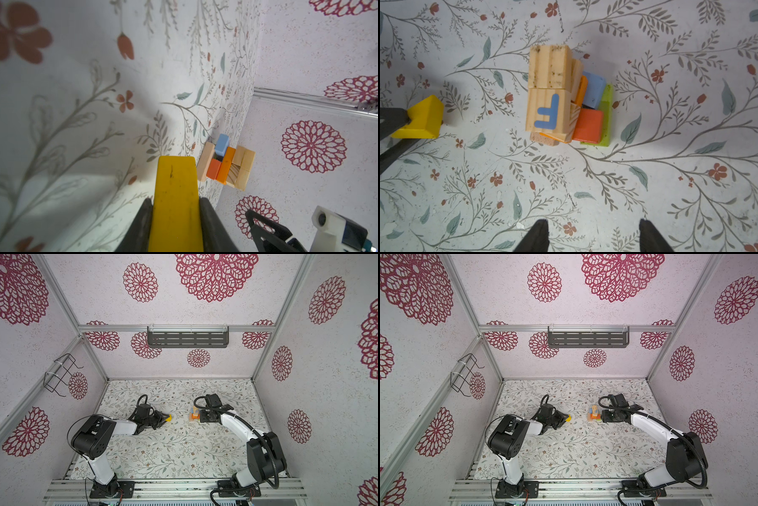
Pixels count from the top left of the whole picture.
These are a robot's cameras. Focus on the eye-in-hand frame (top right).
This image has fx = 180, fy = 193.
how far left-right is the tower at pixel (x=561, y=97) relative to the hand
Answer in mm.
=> Looks like 21 mm left.
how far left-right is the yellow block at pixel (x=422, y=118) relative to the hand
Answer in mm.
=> Looks like 183 mm left.
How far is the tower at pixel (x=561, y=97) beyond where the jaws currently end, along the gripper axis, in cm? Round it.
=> 6 cm.
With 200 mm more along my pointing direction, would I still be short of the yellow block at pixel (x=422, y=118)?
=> No
